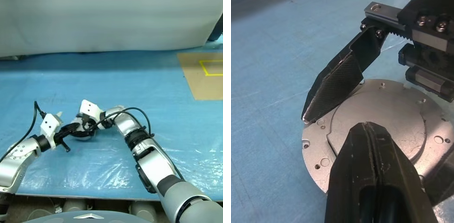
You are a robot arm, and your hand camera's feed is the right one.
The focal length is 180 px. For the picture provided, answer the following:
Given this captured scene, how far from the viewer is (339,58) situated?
0.371ft

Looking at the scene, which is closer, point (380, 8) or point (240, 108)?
point (380, 8)

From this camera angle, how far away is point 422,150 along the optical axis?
0.10 m

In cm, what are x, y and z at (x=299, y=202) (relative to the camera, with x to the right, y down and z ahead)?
(-2.9, 6.1, 12.1)

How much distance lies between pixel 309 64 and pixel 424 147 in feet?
0.54

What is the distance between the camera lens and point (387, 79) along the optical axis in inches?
7.41

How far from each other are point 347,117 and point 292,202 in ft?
0.22

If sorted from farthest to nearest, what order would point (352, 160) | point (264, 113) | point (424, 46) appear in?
point (264, 113), point (424, 46), point (352, 160)

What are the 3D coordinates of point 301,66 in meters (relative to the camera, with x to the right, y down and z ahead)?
(-0.049, -0.053, 0.217)

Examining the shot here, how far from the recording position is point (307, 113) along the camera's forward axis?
0.366ft

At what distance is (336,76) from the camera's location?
113 mm

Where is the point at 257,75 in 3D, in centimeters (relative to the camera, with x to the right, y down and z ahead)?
(-10.0, -4.2, 21.6)

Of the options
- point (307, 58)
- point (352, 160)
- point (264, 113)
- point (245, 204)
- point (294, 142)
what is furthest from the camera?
point (307, 58)

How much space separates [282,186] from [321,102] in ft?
0.22

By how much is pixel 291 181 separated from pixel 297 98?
0.08m

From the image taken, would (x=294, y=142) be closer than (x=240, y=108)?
Yes

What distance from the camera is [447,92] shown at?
0.10 m

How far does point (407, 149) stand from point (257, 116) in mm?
139

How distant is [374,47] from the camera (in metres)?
0.12

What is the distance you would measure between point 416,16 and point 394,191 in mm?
76

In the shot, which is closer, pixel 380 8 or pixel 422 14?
pixel 422 14

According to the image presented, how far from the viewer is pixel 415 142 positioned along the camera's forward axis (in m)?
0.10

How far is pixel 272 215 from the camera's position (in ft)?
0.39
